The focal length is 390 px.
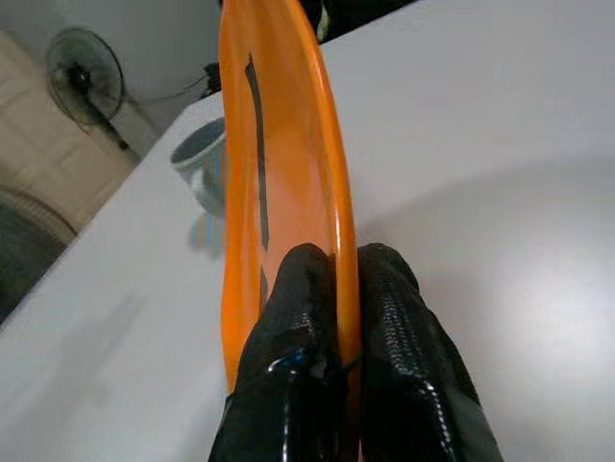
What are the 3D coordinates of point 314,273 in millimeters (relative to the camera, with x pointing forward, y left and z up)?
(74, -2, -8)

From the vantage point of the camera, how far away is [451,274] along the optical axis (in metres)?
0.230

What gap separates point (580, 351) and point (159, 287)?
0.351m

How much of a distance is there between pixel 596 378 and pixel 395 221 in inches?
5.95

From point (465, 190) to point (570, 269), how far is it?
0.299 feet

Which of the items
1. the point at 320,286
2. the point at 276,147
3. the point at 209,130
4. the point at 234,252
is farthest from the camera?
the point at 209,130

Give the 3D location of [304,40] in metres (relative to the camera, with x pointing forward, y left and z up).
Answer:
(0.088, 0.001, 0.043)

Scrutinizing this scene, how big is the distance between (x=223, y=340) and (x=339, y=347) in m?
0.202

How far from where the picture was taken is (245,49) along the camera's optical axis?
176 millimetres

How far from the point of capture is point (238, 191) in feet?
0.821

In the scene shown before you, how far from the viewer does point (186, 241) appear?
430mm

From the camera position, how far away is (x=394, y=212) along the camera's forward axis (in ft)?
0.959

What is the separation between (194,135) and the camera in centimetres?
42.7

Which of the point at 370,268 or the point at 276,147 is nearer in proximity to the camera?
the point at 370,268

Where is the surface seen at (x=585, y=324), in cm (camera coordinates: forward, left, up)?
(17.5, -12.5, -4.3)

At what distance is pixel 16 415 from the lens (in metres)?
0.378

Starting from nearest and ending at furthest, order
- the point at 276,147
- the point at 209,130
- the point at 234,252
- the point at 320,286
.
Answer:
the point at 320,286 < the point at 276,147 < the point at 234,252 < the point at 209,130

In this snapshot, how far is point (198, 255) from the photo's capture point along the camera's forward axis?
396 mm

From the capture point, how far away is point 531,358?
177 millimetres

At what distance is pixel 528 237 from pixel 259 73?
171 millimetres

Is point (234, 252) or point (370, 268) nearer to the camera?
point (370, 268)

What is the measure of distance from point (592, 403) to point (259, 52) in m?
0.193

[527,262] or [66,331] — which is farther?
[66,331]
